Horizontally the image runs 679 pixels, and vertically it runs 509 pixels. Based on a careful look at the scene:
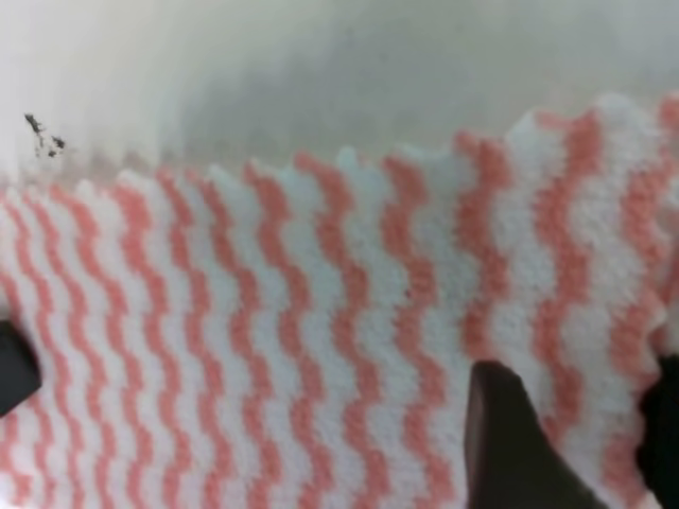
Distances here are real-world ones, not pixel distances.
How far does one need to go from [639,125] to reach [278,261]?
7.6cm

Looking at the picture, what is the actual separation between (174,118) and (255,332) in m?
0.054

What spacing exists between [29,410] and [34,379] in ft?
0.052

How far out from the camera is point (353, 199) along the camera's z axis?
5.15 inches

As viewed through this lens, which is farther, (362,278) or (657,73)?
(362,278)

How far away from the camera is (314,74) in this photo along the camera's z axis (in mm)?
134

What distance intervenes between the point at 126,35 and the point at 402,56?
6.9 centimetres

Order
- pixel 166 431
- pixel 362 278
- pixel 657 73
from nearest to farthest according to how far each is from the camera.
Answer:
pixel 657 73 → pixel 362 278 → pixel 166 431

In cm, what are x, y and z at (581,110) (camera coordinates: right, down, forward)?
(4.4, -2.8, 11.3)

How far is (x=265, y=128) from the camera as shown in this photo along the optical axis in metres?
0.143

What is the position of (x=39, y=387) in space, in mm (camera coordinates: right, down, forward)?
(-87, 34, 197)

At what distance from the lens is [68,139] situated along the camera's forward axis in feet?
0.561

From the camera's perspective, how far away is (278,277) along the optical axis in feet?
0.475

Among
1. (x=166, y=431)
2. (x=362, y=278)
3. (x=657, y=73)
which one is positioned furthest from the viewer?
(x=166, y=431)

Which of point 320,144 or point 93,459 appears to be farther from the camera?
point 93,459

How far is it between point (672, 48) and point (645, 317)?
44 millimetres

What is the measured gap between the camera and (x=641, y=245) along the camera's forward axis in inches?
4.21

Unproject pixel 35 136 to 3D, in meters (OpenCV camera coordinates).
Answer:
(-0.079, -0.037, 0.176)

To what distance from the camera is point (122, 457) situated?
0.606 ft

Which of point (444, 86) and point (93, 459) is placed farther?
point (93, 459)

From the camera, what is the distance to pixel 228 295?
0.505ft

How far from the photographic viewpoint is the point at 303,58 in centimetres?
13.5

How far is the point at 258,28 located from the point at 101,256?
0.240 feet
